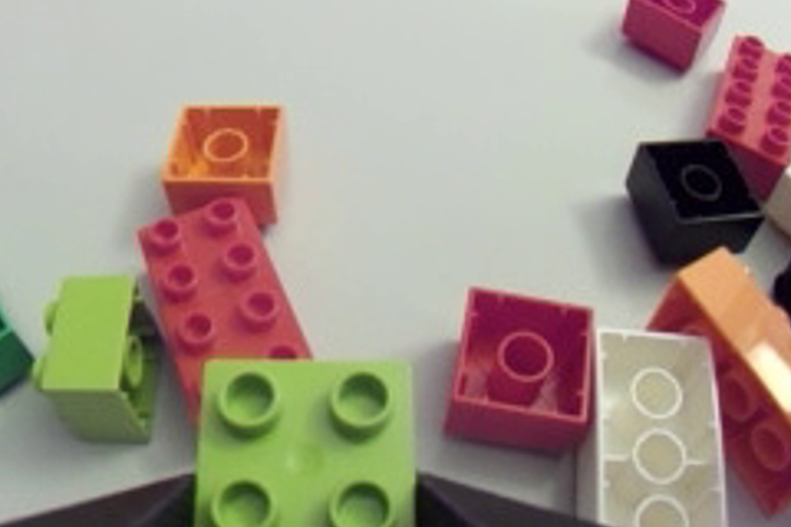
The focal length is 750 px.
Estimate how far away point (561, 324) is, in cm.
17.4
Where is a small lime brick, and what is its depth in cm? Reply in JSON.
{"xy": [97, 357], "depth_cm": 16.7}
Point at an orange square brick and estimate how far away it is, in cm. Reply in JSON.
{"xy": [225, 153], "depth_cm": 22.1}
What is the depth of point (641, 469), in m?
0.152
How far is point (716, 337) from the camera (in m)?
0.160
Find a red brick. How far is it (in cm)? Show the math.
Pixel: (225, 291)
Edges: (159, 325), (278, 278)
Size in the image = sqrt((278 - 159)^2 + (325 - 278)^2) = 128 px
Physical size ≈ 3.2 cm
Depth = focal length * physical size / size in the image = 750 * 3.2 / 128 = 18.8 cm
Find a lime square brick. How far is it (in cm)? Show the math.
Pixel: (304, 456)
Edges: (194, 463), (412, 469)
Size in the image = sqrt((412 - 194)^2 + (469 - 463)^2) = 218 px
Physical size ≈ 3.1 cm
Depth = focal length * physical size / size in the image = 750 * 3.1 / 218 = 10.7 cm
